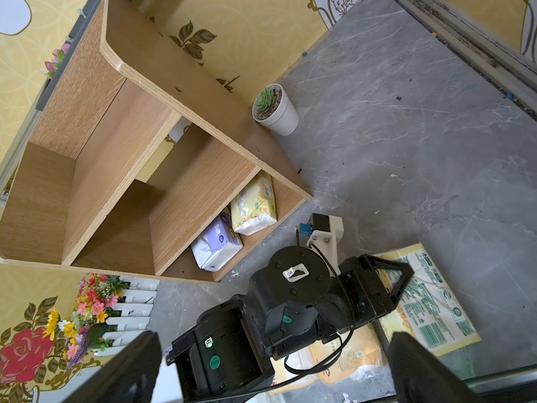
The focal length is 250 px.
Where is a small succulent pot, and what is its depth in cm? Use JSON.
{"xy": [275, 115], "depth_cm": 55.7}
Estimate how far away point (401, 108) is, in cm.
46.7
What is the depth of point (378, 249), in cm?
41.8
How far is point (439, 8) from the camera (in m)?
0.499
